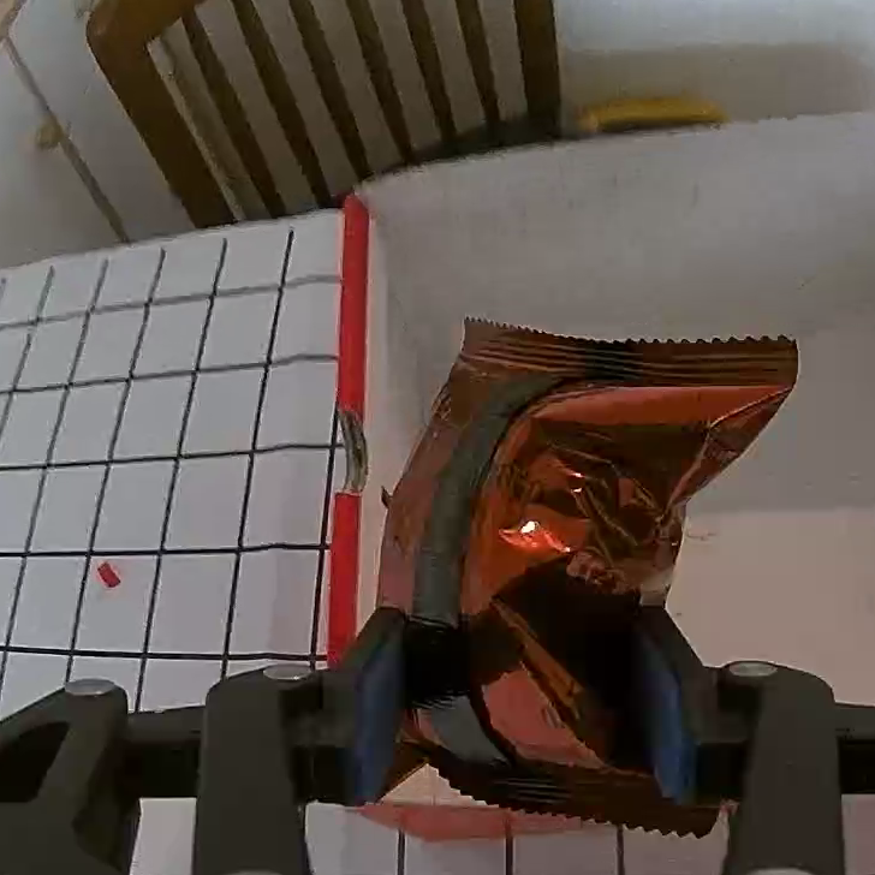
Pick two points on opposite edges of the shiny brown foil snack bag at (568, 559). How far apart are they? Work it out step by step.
Actual size ≈ 7.6 cm
Opposite edges: (523, 809), (609, 342)
Size in the image = √((609 − 523)² + (809 − 342)²) = 475 px
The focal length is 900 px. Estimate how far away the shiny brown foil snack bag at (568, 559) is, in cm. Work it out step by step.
Depth = focal length × actual size / size in the image = 900 × 7.6 / 475 = 14.4 cm
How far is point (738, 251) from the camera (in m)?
0.35
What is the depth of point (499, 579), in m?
0.13
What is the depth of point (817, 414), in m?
0.36
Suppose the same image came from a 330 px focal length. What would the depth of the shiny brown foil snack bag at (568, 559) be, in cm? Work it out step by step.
Depth = focal length × actual size / size in the image = 330 × 7.6 / 475 = 5.3 cm
